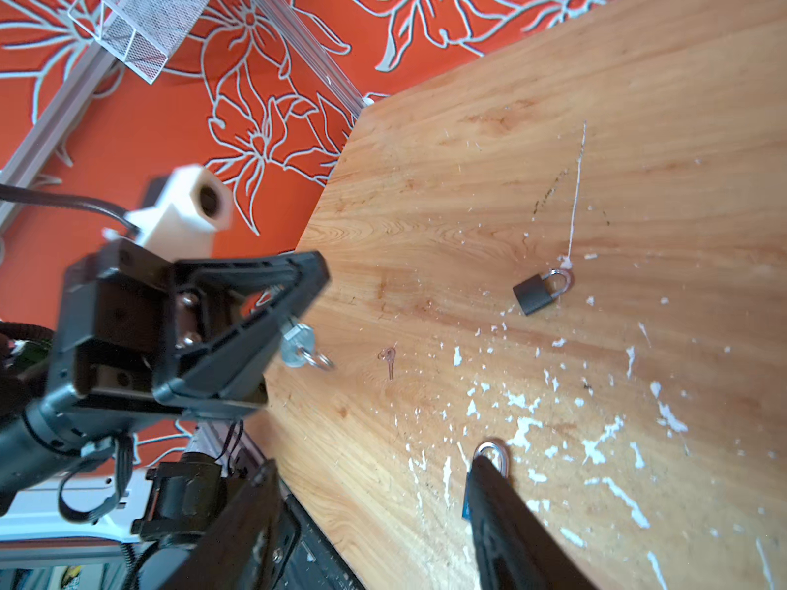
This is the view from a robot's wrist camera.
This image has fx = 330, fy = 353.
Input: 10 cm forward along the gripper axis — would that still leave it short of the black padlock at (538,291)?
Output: yes
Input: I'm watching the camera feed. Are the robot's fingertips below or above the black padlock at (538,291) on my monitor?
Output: The robot's fingertips appear below the black padlock at (538,291) in the picture.
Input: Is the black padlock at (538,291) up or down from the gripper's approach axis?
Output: Shift down.
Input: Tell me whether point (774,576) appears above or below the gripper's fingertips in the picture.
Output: Point (774,576) appears below the gripper's fingertips in the picture.
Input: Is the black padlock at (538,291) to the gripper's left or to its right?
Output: Confirmed: right.
